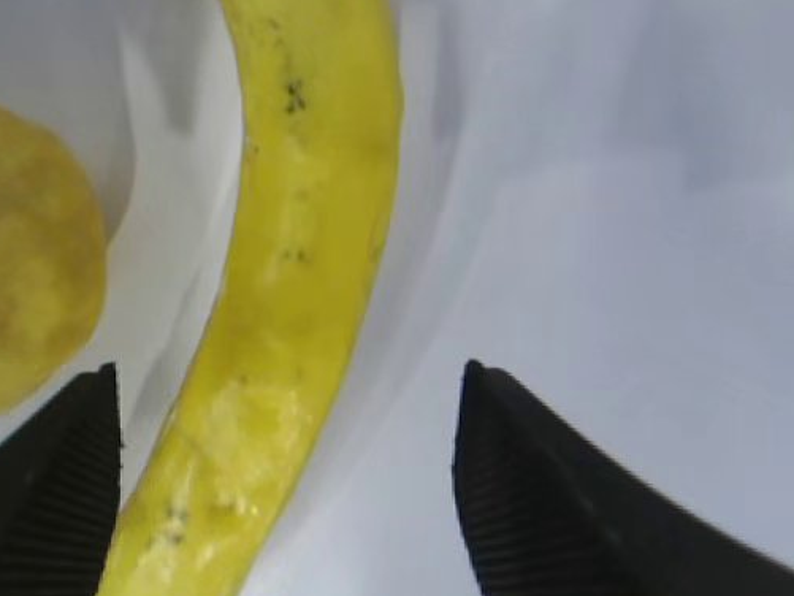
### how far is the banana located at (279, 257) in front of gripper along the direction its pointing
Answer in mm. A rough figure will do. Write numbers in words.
Fifty millimetres

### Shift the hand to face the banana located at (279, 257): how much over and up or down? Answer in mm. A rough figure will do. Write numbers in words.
Left zero millimetres / up five millimetres

